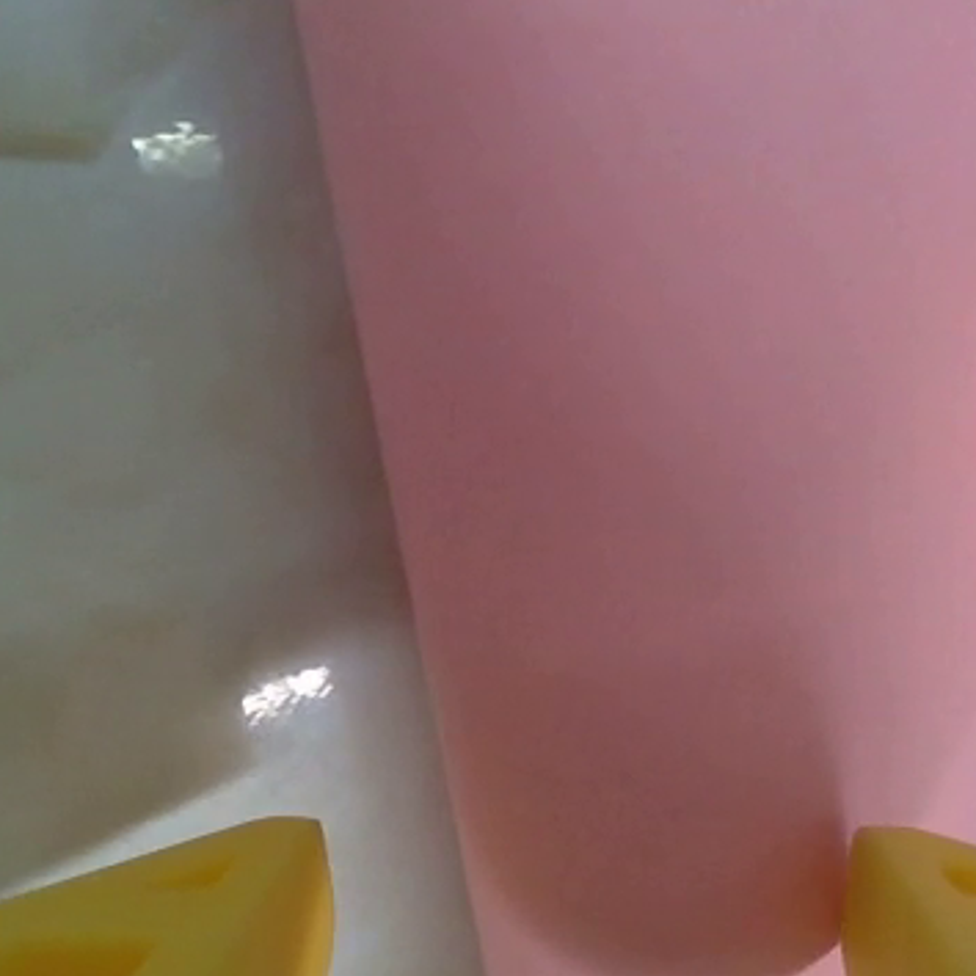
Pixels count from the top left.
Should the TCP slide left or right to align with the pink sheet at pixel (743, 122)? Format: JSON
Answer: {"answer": "right"}
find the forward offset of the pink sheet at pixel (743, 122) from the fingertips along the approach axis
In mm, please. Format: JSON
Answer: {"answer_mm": 13}
